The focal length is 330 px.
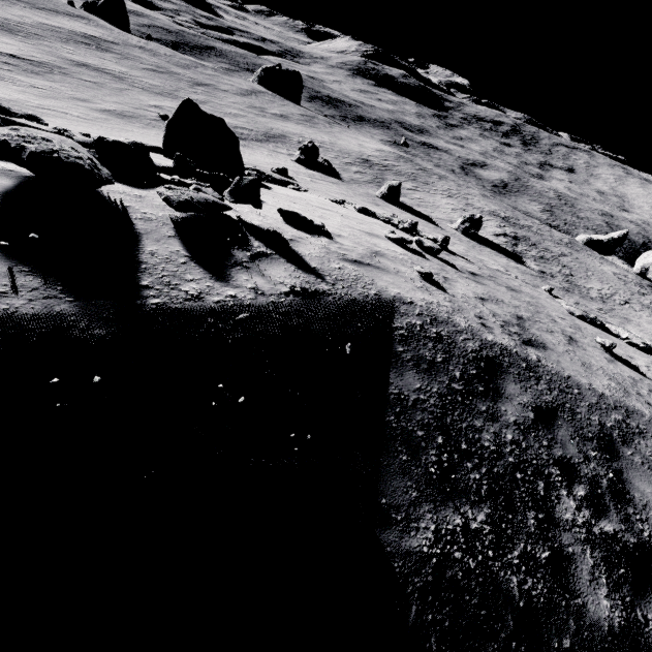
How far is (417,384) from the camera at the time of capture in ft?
14.9

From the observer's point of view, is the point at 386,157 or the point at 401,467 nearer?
the point at 401,467

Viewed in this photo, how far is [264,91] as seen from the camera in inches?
2950

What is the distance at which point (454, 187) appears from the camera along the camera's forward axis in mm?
54441

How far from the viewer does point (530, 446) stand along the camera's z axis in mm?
4563

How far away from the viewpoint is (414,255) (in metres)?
10.4

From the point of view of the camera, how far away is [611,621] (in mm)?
3151

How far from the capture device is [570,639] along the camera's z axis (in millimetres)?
2986

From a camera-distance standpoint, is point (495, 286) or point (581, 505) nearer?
point (581, 505)

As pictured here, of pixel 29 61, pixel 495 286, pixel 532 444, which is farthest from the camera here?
pixel 29 61

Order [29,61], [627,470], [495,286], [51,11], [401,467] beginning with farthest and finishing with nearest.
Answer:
[51,11], [29,61], [495,286], [627,470], [401,467]

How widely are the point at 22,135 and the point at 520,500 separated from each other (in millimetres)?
7279

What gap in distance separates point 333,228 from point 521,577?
7.82 m

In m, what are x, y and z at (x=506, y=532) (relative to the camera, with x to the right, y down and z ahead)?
(1.91, 2.18, 3.48)

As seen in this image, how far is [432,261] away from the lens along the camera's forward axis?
35.3 ft

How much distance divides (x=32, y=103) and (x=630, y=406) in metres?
40.9

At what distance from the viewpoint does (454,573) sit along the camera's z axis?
9.93 ft

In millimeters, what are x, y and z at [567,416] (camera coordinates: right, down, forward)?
(3922, 1469, 5350)

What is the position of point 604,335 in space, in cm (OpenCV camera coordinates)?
(1034, 33, 1223)

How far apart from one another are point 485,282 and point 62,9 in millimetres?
111234

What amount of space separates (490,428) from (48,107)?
3868 cm

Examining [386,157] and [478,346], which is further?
[386,157]

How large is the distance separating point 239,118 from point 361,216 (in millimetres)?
45245
